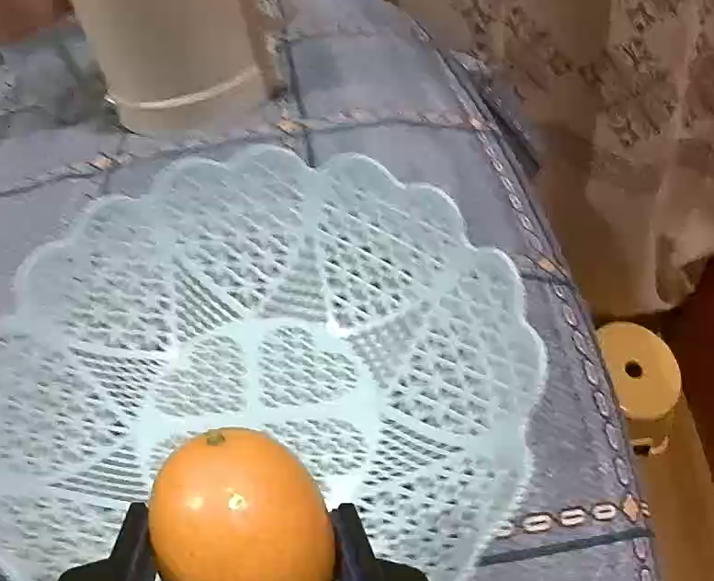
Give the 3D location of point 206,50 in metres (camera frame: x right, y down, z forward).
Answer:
(-0.089, -0.158, 0.334)

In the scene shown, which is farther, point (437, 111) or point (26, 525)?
point (437, 111)

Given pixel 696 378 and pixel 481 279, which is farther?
pixel 696 378

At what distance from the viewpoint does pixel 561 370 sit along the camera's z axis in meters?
0.246

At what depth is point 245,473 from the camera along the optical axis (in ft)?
0.320

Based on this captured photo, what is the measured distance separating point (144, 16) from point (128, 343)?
0.205 meters

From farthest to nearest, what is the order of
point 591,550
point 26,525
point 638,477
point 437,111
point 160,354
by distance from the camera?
point 437,111 → point 160,354 → point 638,477 → point 591,550 → point 26,525

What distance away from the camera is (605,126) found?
2.149ft

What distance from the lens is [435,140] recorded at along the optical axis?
34.8 centimetres

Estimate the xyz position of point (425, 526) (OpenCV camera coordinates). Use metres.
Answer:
(0.025, 0.078, 0.178)

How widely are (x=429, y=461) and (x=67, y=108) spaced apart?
403 millimetres

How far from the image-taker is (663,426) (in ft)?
2.875

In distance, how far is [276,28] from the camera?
34.9 cm

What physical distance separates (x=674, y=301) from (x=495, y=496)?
3.150 ft

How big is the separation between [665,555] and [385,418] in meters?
0.885

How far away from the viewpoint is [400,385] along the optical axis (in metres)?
0.232

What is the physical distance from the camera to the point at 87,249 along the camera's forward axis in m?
0.238

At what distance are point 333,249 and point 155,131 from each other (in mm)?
188

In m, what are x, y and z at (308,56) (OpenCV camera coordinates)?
(-0.030, -0.183, 0.414)

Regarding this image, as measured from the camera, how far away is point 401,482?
0.669 ft

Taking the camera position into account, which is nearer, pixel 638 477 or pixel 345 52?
pixel 638 477

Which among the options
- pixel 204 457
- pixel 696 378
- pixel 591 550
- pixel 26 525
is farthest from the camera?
pixel 696 378

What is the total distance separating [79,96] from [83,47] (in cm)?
4.9
